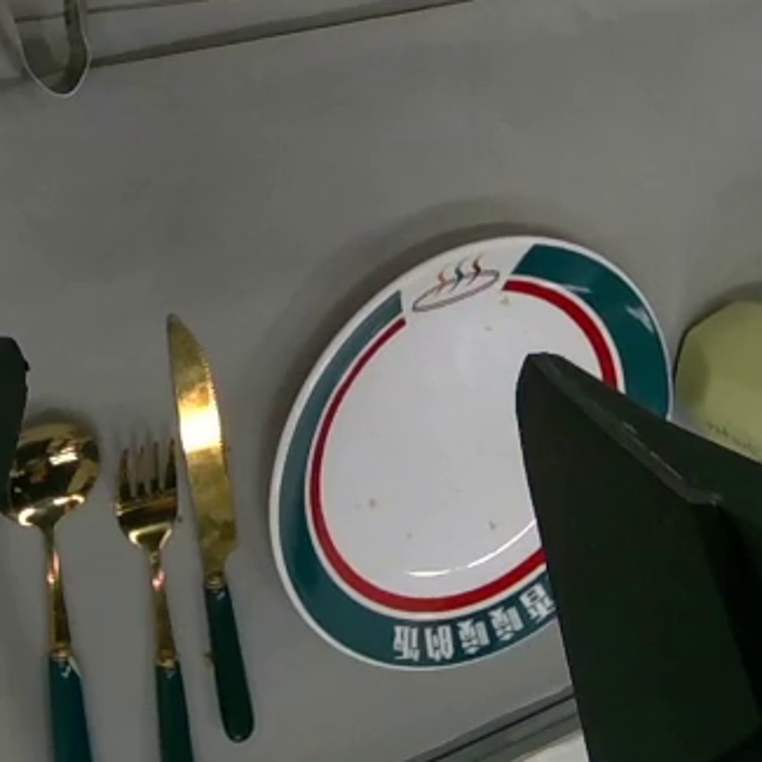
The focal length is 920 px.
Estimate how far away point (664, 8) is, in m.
0.380
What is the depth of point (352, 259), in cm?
36.5
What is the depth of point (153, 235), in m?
0.329
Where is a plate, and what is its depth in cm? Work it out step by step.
Pixel: (404, 524)
Edges: (347, 652), (569, 245)
Apparent span = sqrt((569 - 347)^2 + (652 - 245)^2) = 464 px
Actual span: about 19.6 cm
Depth = focal length * actual span / apparent span = 920 * 19.6 / 464 = 38.9 cm
